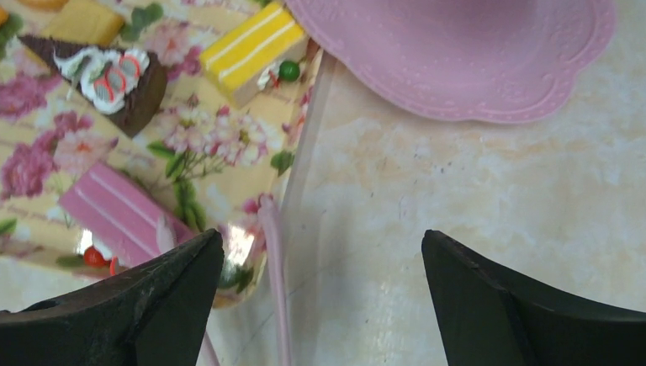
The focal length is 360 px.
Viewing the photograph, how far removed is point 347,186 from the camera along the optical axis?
0.248 m

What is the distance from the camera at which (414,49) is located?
0.864 feet

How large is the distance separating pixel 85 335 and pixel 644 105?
38.0 centimetres

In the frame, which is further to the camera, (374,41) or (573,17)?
(573,17)

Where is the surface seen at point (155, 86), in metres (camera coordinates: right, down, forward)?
(-0.103, -0.059, 0.226)

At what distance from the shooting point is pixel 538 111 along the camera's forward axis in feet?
0.803

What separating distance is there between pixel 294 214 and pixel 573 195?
0.204 meters

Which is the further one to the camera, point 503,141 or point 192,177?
point 503,141

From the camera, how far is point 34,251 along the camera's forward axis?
216 millimetres

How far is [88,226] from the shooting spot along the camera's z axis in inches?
7.84

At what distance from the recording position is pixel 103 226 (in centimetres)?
19.9

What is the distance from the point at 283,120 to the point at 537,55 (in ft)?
0.660

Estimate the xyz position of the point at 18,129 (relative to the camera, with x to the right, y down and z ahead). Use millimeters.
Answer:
(-192, -34, 233)

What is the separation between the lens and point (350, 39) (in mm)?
250

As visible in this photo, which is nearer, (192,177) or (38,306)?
(38,306)

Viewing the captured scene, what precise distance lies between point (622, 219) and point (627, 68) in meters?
0.126

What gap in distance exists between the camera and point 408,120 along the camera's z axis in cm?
26.1

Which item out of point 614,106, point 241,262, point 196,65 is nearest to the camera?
point 241,262

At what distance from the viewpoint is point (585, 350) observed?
5.6 cm

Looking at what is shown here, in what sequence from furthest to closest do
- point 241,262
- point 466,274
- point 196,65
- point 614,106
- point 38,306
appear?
point 614,106, point 196,65, point 241,262, point 466,274, point 38,306

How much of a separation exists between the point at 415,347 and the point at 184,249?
17.4cm

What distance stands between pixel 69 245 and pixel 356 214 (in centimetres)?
17.8

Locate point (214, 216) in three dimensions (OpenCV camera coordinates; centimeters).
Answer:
(-6.9, 2.1, 23.3)
